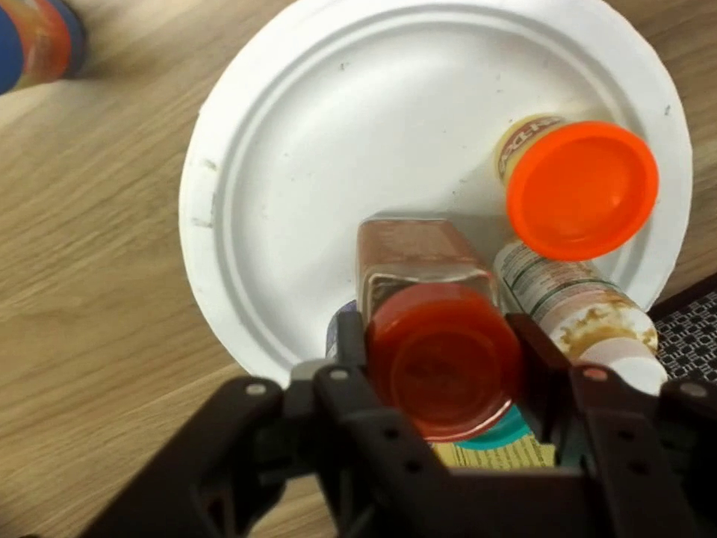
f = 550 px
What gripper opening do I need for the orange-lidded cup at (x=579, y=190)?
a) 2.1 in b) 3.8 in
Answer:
a)
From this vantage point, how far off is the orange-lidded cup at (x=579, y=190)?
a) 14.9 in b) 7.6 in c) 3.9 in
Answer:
b)
